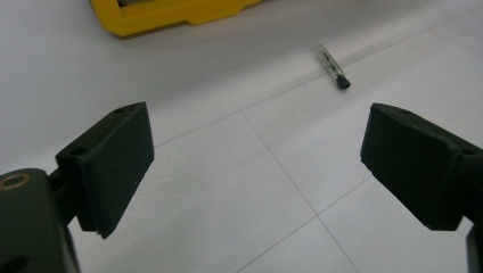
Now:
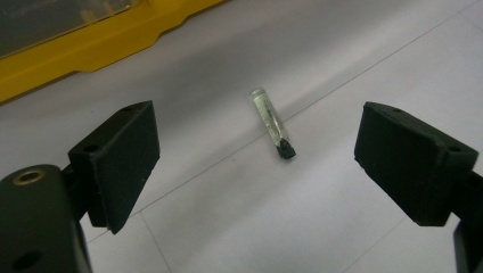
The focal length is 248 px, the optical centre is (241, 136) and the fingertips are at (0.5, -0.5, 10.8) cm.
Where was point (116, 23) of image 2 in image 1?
out of view
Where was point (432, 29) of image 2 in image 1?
[433, 26]
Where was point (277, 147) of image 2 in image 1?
[336, 79]
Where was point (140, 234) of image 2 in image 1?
[243, 125]
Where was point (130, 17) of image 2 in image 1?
out of view
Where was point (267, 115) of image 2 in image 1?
[325, 60]
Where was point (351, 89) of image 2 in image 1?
[381, 55]
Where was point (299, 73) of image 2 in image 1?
[344, 40]
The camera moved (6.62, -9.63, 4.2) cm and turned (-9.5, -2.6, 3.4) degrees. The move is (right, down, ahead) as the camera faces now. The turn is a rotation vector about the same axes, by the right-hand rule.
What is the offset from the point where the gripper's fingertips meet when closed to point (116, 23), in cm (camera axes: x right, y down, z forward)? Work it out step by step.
In image 1: out of view, so can't triangulate
Estimated depth: about 16.4 cm
Right of the camera = (x - centre x) * depth / focal length = (116 - 241) * 16.4 / 248 = -8.3 cm
Down from the camera = (y - centre y) * depth / focal length = (23 - 136) * 16.4 / 248 = -7.5 cm
Offset = (right, down, depth) - fingertips = (-8.3, -7.5, 16.4) - (0.5, -0.5, 10.8) = (-8.8, -7.0, 5.6) cm
Between the fingers? no
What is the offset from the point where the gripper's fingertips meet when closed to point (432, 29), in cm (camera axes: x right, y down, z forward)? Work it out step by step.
In image 1: (433, 26)
Lens distortion: small
Corrected for the turn = (433, 26) rotated by (9.5, 2.6, -3.4) degrees = (464, -47)
Parallax in y = -47 - 29 = -76 px
Pixels from centre = -47 - 136 = -183 px
Depth = (focal length * move down - pixels from centre * move ahead) / parallax = (248 * (-9.63) - (-183) * 4.2) / (-76) = (-2388.24 - (-768.6)) / (-76) = -1619.64 / (-76) = 21.3 cm
Right of the camera: about 16.6 cm
Down from the camera: about -9.4 cm
Offset = (right, down, depth) - fingertips = (16.6, -9.4, 21.3) - (0.5, -0.5, 10.8) = (16.1, -8.9, 10.5) cm
Between the fingers? no
